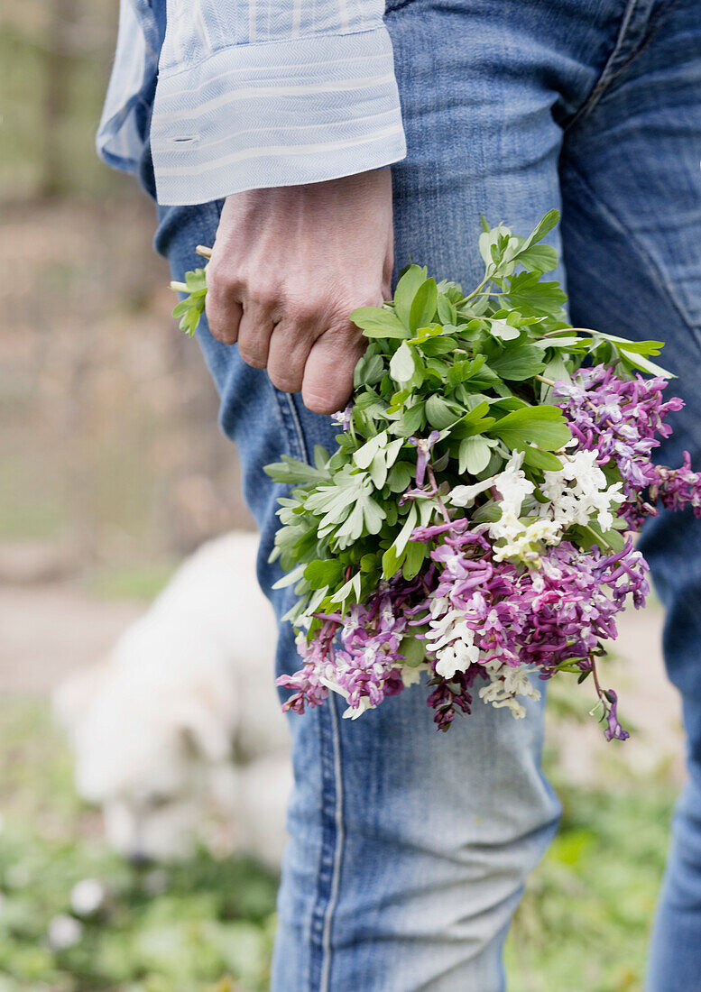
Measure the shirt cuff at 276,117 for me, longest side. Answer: 13.1 centimetres
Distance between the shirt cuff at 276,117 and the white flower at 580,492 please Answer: 24.9 centimetres
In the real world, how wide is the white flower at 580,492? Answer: 3.9 centimetres
